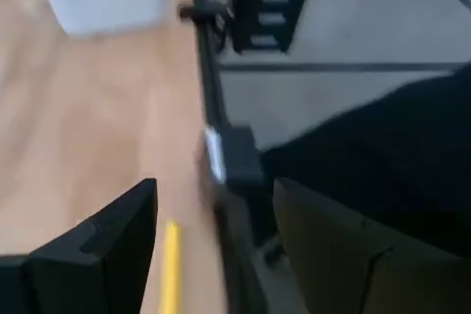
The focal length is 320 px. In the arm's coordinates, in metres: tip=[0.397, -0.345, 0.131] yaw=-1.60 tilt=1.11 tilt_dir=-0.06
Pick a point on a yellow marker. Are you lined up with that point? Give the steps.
Yellow marker: at (170, 295)
Where the gripper would land if lowered straight down: (194, 304)
Offset right in the picture ~ -0.015 m
Offset up in the picture ~ 0.005 m
Picture right, in the arm's axes = (cos(yaw), sin(yaw)) = (cos(-1.60), sin(-1.60)) = (-0.029, -1.000)
Picture up, in the arm's axes = (-sin(yaw), cos(yaw)) = (1.000, -0.029)
Move = offset right * picture right + offset up * picture up = -0.015 * (-0.029, -1.000) + 0.005 * (1.000, -0.029) = (0.005, 0.015) m
Target = tip + move = (0.397, -0.345) + (0.005, 0.015) = (0.402, -0.330) m
Distance to move = sqrt(0.005**2 + 0.015**2) = 0.016 m
Lined up (within 0.02 m)? 0.016 < 0.02, so yes
